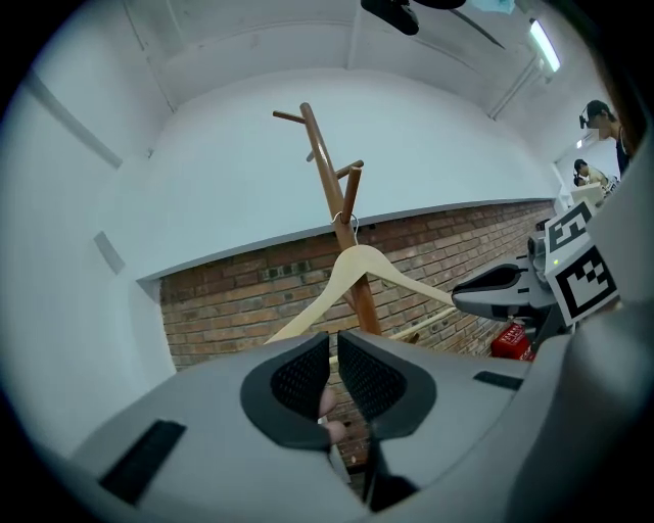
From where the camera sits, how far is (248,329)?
0.604 meters

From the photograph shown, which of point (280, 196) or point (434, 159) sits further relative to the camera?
point (434, 159)

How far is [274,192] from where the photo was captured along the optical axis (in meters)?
0.575

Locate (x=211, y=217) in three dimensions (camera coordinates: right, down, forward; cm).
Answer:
(-49.3, -17.8, 54.3)

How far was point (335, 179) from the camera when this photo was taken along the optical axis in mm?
282

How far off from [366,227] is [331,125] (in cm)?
59.9

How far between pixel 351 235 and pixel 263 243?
0.430 m

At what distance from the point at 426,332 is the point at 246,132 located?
1.406 m

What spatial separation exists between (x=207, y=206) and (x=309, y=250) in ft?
1.620

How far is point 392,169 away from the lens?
643 millimetres

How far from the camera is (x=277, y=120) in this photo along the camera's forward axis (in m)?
0.673

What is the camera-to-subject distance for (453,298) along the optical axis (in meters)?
0.158

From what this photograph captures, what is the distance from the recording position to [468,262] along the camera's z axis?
0.729 m

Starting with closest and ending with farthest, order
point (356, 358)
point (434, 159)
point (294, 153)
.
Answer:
point (356, 358) < point (294, 153) < point (434, 159)

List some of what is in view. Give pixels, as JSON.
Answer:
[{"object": "hanger", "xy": [354, 269]}]

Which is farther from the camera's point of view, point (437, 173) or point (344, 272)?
point (437, 173)

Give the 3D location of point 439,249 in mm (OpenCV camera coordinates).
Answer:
(600, -53, 730)

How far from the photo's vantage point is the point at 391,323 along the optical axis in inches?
25.29
